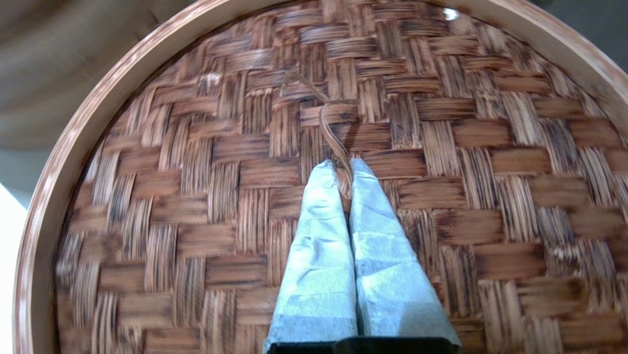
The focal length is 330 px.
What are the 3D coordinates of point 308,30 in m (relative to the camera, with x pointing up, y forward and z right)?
(0.084, 0.191, -0.004)

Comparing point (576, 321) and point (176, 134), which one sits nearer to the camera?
point (576, 321)

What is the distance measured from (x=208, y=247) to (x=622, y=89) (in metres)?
0.19

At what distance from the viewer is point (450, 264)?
0.13m

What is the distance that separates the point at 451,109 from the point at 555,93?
0.161 feet

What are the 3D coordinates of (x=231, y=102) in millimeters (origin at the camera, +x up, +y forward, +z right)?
(39, 176, -44)

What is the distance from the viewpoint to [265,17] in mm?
197

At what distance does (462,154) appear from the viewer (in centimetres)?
15.1

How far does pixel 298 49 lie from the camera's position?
0.19 m

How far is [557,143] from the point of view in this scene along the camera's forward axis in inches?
5.85

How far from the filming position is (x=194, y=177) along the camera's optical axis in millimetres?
161

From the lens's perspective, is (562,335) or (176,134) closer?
(562,335)

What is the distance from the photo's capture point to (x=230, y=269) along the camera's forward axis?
0.465 feet

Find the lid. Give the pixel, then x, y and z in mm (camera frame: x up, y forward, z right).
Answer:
(187,197), at (-10, 157, -60)

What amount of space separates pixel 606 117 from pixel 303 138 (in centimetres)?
13.9

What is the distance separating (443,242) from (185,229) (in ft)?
0.37

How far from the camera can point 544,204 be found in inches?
5.48
